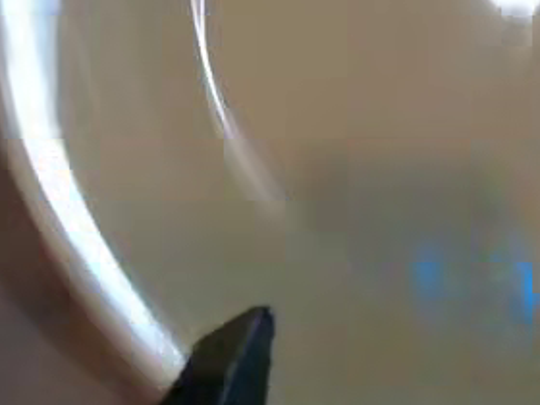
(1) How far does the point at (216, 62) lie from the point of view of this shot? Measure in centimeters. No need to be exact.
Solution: About 14 centimeters
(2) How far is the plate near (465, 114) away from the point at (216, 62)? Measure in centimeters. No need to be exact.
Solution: About 5 centimeters
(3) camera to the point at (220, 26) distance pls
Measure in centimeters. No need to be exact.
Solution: About 14 centimeters
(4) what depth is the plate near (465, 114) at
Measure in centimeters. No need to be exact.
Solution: About 16 centimeters
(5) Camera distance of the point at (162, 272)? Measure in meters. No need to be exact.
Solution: About 0.14 meters
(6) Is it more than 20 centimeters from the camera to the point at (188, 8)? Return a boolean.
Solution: False
